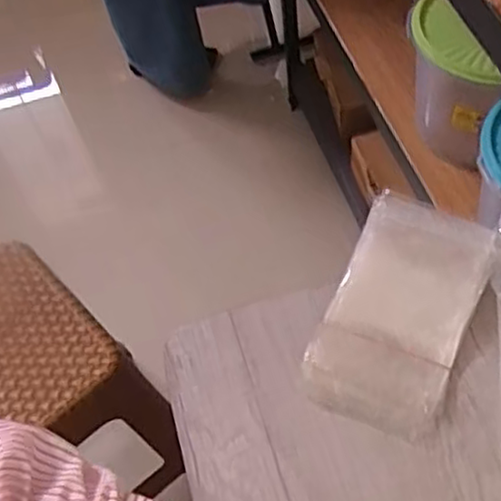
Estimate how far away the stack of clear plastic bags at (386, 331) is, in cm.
54.8
